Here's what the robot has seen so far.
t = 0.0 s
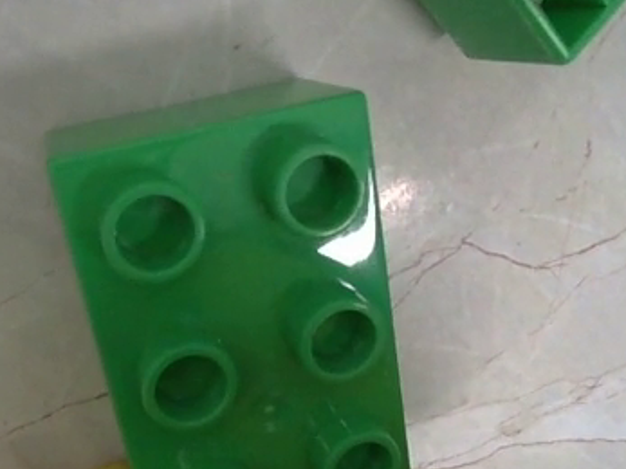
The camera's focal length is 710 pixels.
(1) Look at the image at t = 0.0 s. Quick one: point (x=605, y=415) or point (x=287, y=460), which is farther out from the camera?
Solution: Point (x=605, y=415)
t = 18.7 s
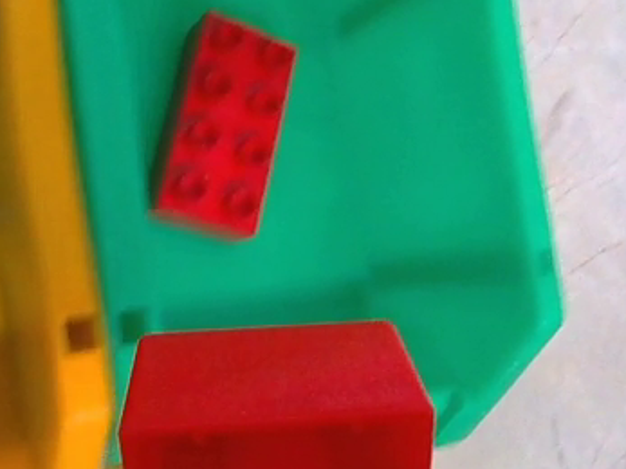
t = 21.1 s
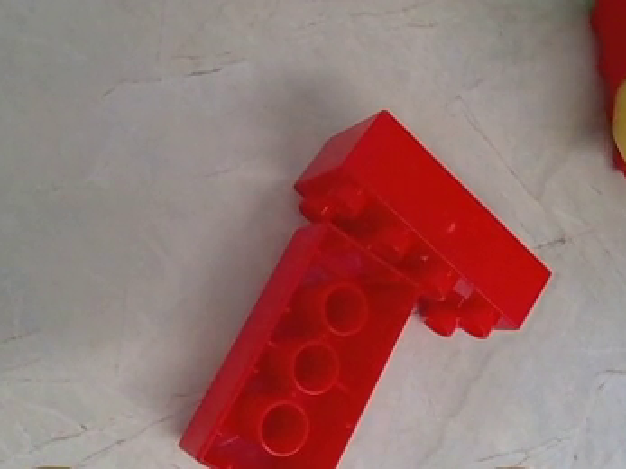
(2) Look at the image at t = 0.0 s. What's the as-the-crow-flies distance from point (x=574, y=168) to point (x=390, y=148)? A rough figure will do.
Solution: Approx. 3 centimeters
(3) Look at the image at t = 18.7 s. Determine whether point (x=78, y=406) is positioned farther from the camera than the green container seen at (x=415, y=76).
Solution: No
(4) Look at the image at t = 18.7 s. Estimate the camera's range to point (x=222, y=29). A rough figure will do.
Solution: Approx. 21 centimeters
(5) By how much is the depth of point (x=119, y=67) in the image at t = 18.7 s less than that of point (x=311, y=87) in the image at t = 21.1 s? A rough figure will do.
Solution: 6 centimeters
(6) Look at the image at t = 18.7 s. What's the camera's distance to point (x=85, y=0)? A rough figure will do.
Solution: Approx. 14 centimeters
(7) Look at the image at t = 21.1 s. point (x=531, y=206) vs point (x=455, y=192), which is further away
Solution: Point (x=531, y=206)
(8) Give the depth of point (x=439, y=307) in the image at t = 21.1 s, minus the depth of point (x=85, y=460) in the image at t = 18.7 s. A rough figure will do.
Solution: 5 centimeters
